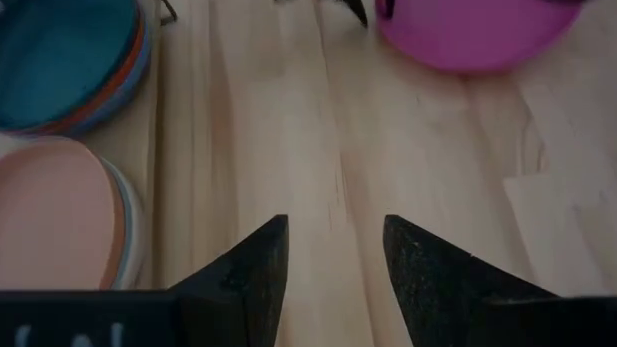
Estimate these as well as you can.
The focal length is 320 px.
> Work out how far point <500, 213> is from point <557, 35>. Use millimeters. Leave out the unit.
191
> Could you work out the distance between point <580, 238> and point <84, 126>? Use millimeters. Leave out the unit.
451
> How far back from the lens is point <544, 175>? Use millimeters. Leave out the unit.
282
